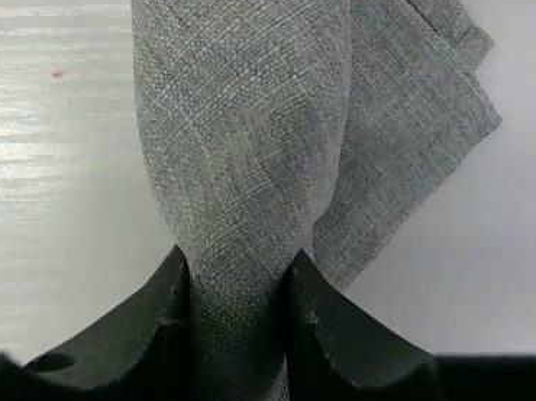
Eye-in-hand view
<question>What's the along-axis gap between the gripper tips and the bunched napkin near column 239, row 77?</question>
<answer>Still 1.0 centimeters.</answer>
